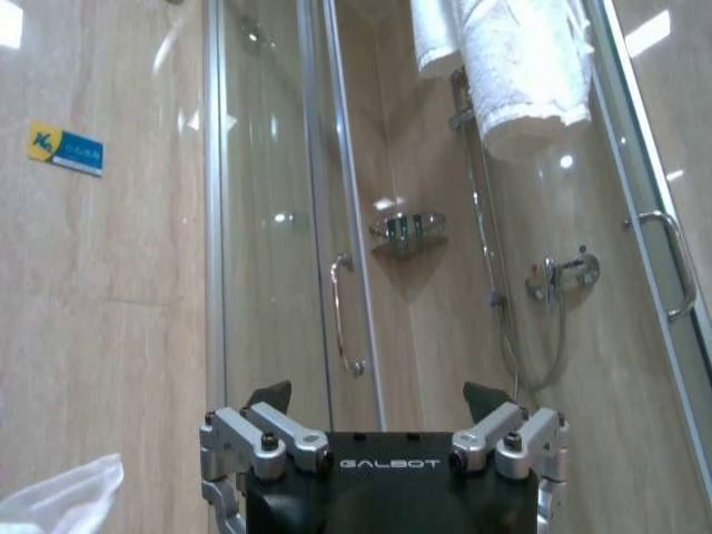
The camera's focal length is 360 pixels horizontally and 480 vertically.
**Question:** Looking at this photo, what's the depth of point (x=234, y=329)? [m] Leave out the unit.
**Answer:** 0.847

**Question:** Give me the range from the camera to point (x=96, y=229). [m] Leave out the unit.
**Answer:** 0.768

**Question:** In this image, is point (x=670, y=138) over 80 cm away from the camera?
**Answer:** yes

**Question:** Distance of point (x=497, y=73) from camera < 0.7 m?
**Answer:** yes

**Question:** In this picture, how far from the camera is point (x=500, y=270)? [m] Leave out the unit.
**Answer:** 1.262

